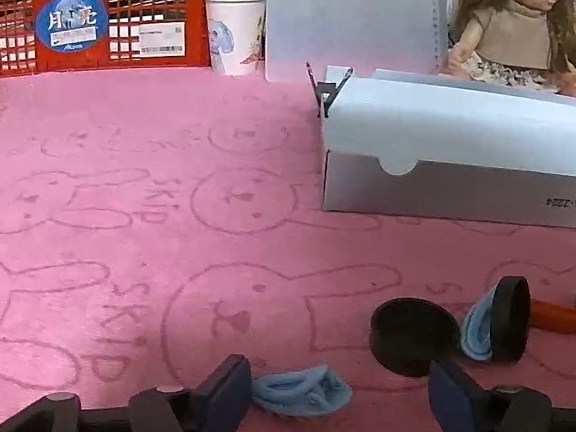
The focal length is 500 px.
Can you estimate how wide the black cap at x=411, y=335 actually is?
For the black cap at x=411, y=335, the width is 3.5 centimetres.

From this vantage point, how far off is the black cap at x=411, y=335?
From where the picture was taken, the black cap at x=411, y=335 is about 18.7 centimetres away.

